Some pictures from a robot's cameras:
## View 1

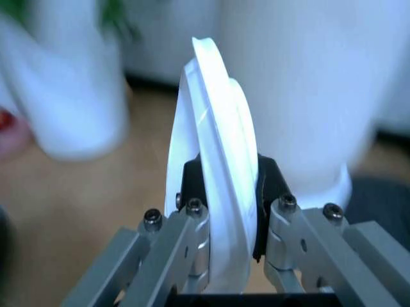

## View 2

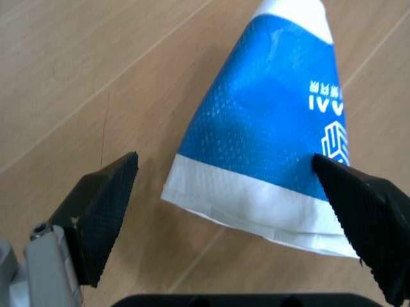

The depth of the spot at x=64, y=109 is 188 mm.
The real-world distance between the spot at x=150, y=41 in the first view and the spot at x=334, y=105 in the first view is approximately 908 mm.
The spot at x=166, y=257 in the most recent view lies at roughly 148 mm from the camera.
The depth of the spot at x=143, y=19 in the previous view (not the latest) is 1004 mm.
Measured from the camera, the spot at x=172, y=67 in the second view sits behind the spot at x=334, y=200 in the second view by 93 mm.
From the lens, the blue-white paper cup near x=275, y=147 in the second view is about 120 mm away.
